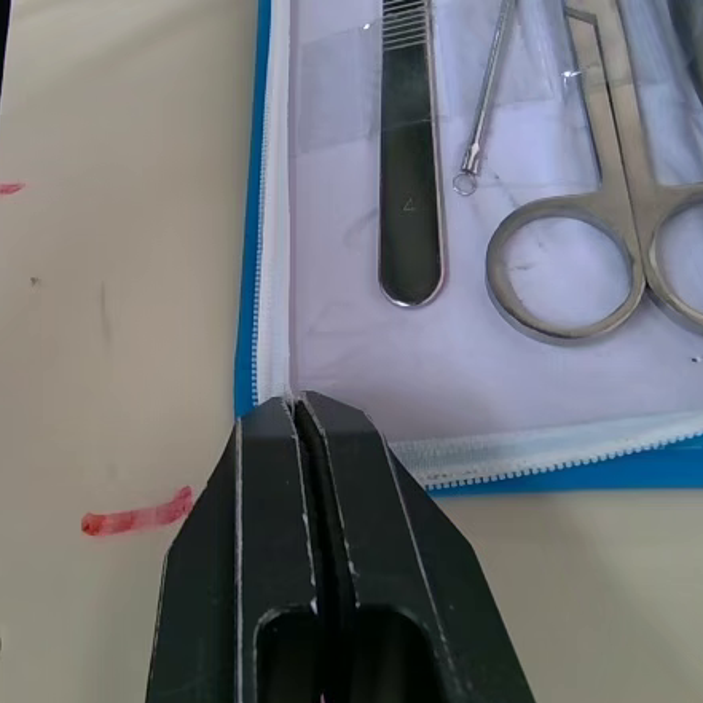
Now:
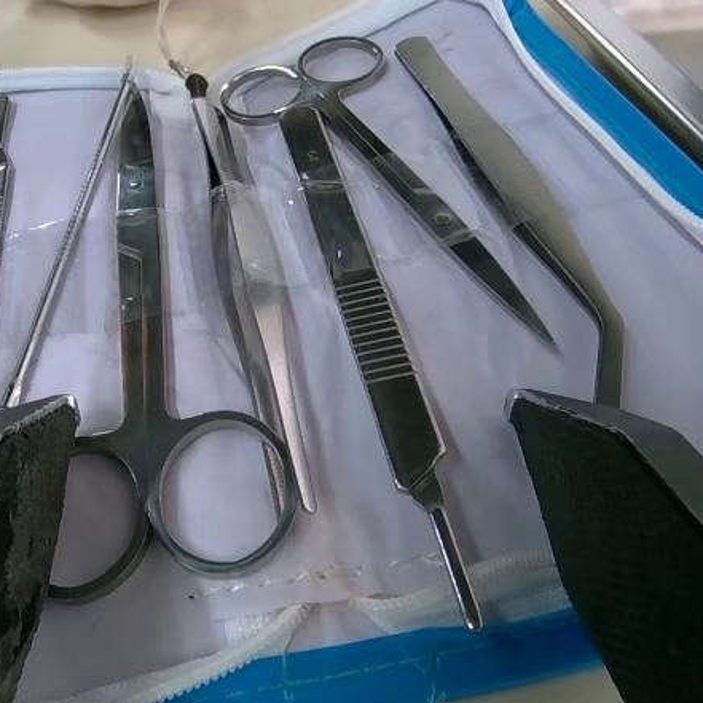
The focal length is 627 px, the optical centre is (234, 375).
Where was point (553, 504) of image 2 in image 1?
out of view
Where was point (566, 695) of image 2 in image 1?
out of view
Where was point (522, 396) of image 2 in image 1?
out of view
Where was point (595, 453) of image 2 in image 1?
out of view
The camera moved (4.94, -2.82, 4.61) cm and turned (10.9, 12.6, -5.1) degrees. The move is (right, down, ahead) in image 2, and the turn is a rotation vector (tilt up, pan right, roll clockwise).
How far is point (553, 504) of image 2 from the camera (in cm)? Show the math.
In image 1: out of view, so can't triangulate
Depth: about 8.8 cm
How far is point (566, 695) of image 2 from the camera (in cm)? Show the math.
In image 1: out of view, so can't triangulate
Depth: about 7.4 cm
